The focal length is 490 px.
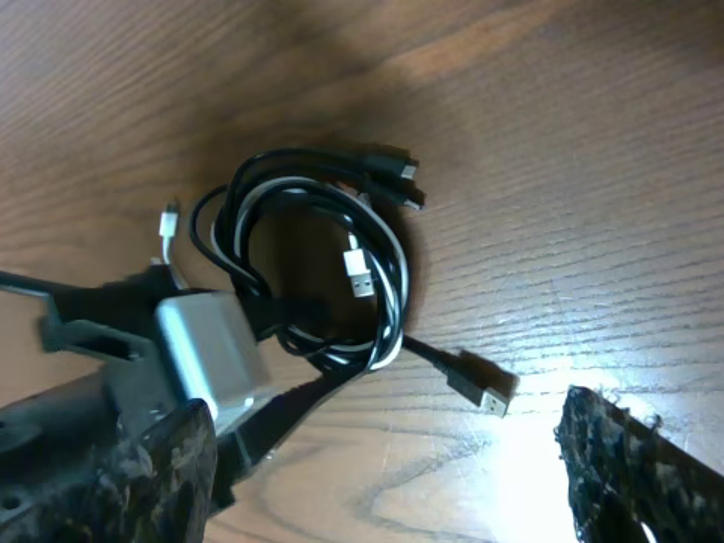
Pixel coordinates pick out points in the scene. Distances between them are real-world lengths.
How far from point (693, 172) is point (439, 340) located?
0.445 feet

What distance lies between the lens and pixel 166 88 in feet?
1.050

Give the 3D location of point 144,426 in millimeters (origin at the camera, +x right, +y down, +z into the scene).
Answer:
(-68, 48, 154)

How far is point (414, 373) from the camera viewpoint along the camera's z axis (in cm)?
26.9

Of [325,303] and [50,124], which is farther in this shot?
[50,124]

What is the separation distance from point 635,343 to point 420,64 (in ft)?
0.525

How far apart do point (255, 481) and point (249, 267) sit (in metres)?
0.169

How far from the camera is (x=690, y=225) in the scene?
0.189 metres

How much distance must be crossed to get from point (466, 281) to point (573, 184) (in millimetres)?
67

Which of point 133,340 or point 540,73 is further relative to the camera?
point 540,73

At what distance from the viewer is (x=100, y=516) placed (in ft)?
0.205

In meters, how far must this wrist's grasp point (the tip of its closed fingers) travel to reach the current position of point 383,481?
0.222

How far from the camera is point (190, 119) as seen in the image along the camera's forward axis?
0.315m

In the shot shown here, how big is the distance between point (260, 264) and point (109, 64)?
0.184m

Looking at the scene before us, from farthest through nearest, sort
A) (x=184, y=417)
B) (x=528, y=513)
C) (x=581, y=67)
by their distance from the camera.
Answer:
(x=528, y=513)
(x=581, y=67)
(x=184, y=417)

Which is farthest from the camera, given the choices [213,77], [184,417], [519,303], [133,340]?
[213,77]

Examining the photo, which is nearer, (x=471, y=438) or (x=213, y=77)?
(x=471, y=438)

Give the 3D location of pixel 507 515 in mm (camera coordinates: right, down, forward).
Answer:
(77, 129, 257)

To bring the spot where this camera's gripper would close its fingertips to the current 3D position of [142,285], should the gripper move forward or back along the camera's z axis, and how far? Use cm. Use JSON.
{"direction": "forward", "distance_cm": 6.3}

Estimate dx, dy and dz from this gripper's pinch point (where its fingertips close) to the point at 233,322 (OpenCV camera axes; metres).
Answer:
(-0.045, -0.018, 0.067)

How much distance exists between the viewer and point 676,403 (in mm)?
204

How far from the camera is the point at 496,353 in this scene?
242 millimetres

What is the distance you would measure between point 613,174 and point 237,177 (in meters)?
0.196

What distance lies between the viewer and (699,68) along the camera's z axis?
0.580ft

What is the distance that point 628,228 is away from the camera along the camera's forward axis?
20.0 cm

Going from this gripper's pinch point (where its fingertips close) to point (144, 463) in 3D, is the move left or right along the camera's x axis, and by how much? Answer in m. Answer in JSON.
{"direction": "left", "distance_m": 0.035}

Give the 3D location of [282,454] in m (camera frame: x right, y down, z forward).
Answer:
(-0.054, 0.126, 0.338)
